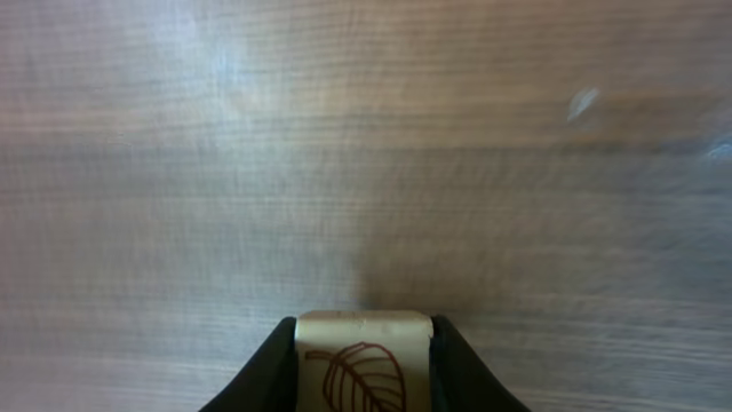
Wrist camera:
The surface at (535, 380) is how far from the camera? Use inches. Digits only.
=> 4.7
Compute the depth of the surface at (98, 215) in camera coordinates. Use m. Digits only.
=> 0.136
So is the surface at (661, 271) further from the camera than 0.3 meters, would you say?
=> No
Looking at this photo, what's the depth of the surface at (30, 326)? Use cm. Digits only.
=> 15.3
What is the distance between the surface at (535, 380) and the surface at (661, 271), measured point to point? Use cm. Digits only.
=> 5.0
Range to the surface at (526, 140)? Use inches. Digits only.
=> 4.1
